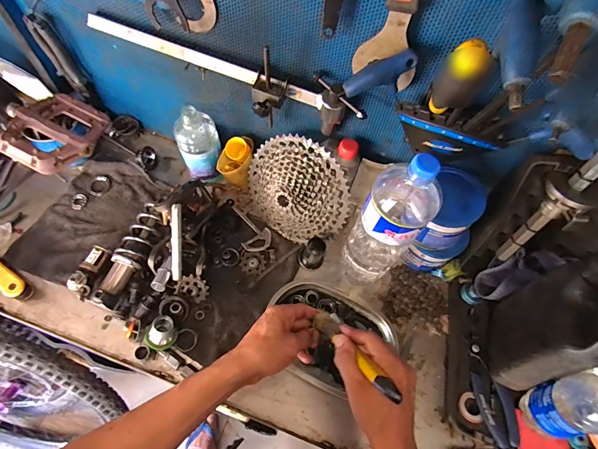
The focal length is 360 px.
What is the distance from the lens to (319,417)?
543 mm

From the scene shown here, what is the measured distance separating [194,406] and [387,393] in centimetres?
21.1

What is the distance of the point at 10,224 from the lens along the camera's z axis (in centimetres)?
64.4

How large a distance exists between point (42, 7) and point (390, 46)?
1.808 feet

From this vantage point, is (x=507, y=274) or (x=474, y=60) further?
(x=507, y=274)

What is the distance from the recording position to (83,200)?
2.244 ft

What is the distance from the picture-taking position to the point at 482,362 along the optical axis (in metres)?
0.540

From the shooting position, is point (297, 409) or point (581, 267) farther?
point (297, 409)

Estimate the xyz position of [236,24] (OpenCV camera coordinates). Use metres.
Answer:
(-0.085, -0.274, 0.488)

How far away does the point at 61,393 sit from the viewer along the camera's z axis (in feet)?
3.864

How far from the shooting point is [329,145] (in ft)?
1.943

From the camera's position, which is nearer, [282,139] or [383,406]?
[383,406]

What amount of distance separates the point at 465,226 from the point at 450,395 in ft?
0.843

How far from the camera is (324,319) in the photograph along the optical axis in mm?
501

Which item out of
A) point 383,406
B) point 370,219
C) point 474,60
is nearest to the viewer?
point 474,60

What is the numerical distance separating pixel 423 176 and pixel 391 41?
159 mm

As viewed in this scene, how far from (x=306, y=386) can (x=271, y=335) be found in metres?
0.176

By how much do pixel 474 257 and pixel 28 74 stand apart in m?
0.916

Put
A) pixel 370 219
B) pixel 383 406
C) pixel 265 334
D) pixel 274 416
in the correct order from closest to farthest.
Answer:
pixel 383 406
pixel 265 334
pixel 370 219
pixel 274 416

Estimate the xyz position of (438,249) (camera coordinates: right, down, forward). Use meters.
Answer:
(0.228, 0.040, 0.581)

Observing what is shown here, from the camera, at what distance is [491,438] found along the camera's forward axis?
50.0cm

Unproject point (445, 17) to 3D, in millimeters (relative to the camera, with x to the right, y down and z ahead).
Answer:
(159, -225, 386)

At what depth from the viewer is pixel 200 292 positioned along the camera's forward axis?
1.963 feet
